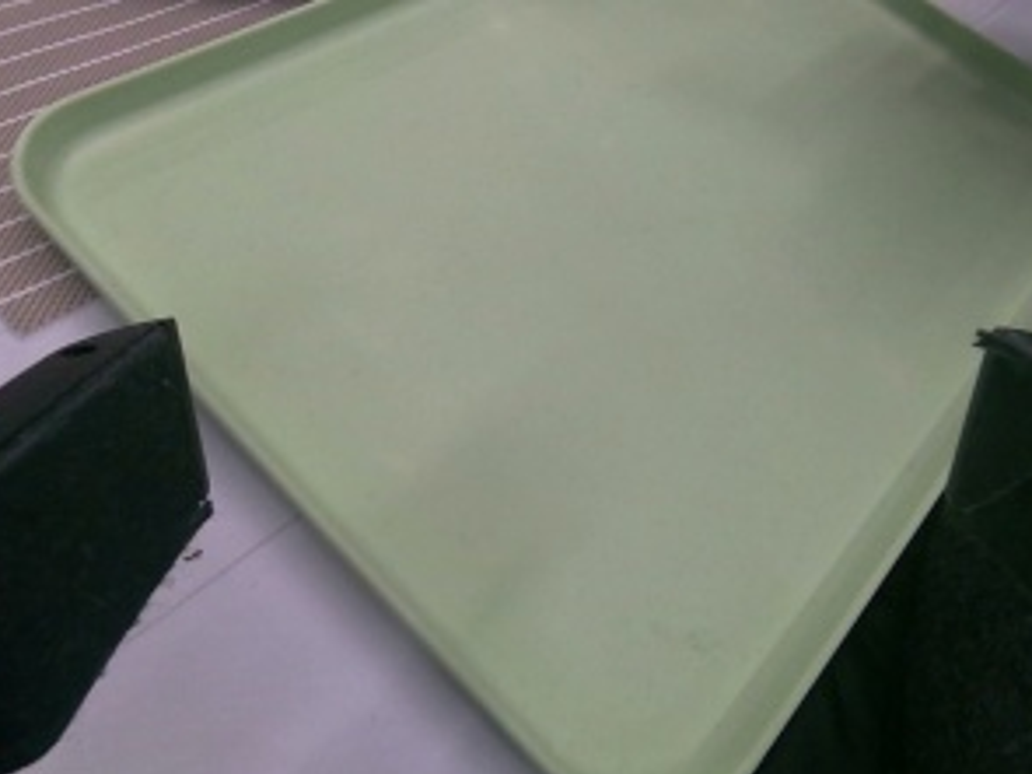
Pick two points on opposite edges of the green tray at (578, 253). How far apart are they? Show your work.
True span ≈ 26.9 cm
Edge pixels: (226, 42), (922, 512)
Span in the image = √((922 − 226)² + (512 − 42)²) = 840 px
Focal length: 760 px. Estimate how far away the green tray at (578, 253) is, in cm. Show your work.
Distance = focal length × true span / span in the image = 760 × 26.9 / 840 = 24.3 cm
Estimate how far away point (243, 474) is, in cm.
19.5
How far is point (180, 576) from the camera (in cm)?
17.8
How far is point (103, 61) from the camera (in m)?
0.255
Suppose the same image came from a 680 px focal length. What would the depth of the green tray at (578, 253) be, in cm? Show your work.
Distance = focal length × true span / span in the image = 680 × 26.9 / 840 = 21.8 cm
